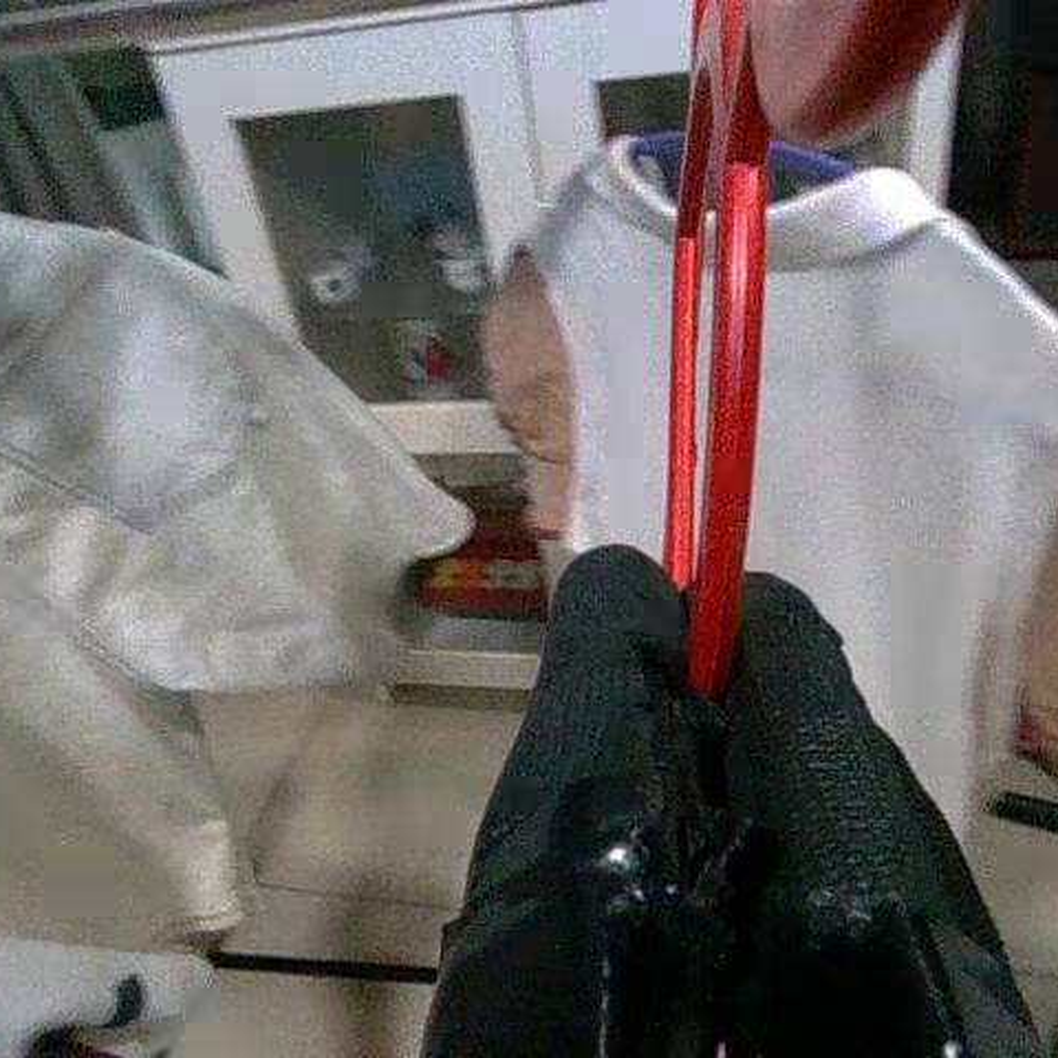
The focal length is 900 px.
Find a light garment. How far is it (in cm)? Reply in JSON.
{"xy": [155, 508], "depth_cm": 59.0}
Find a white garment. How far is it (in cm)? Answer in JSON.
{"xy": [933, 408], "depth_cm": 38.2}
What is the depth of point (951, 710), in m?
0.426
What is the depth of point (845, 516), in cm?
43.2
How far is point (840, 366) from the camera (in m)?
0.407
